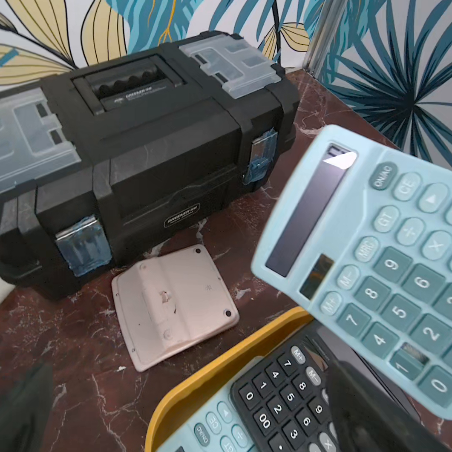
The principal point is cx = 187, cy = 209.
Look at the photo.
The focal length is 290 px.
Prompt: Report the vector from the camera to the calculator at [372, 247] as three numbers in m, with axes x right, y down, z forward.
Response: (0.119, 0.022, 0.186)

